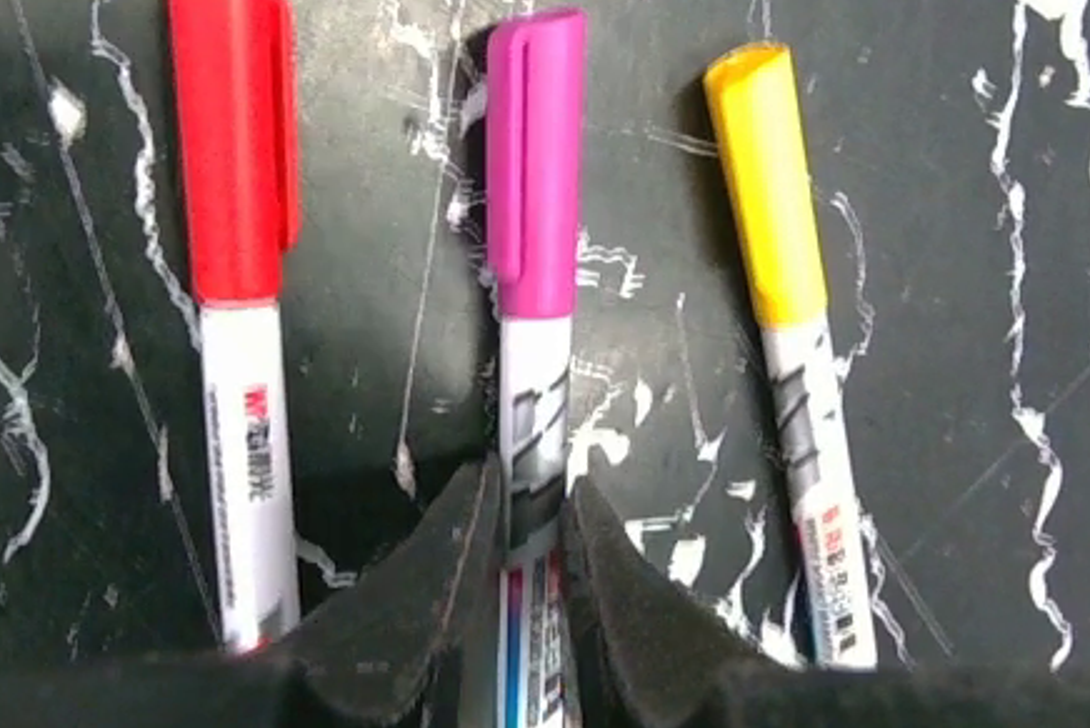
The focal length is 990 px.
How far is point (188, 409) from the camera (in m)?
0.133
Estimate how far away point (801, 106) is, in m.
0.156
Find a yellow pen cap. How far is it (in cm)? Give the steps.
Position in the image: (748, 86)
Edges: (742, 45), (797, 320)
Size in the image = √((797 - 742)² + (320 - 45)²) = 280 px
Actual size ≈ 4.2 cm
Depth = focal length · actual size / size in the image = 990 · 4.2 / 280 = 14.8 cm
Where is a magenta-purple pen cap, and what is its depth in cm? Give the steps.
Position in the image: (538, 51)
Edges: (526, 318), (538, 14)
Size in the image = √((538 - 526)² + (318 - 14)²) = 304 px
Actual size ≈ 3.9 cm
Depth = focal length · actual size / size in the image = 990 · 3.9 / 304 = 12.7 cm
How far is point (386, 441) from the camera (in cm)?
14.4
